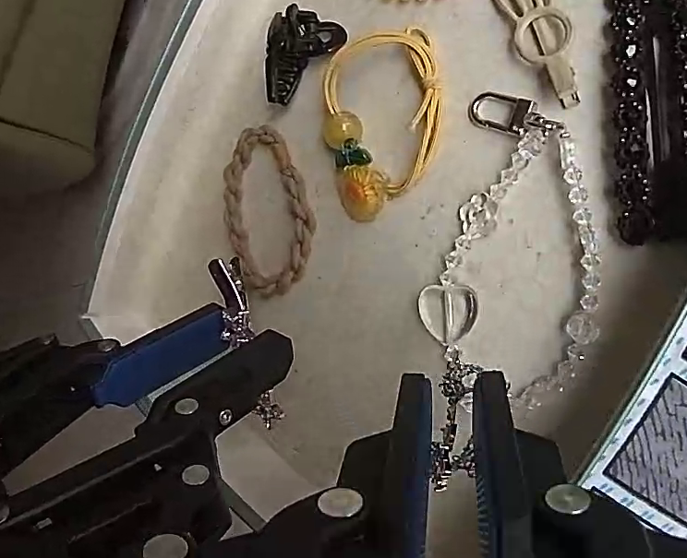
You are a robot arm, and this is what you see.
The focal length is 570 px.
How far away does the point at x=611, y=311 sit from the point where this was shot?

Around 5.8 in.

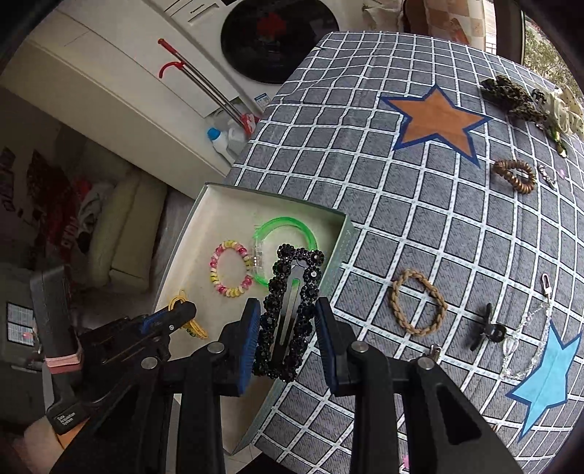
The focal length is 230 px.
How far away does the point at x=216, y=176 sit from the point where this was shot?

Around 40.7 in.

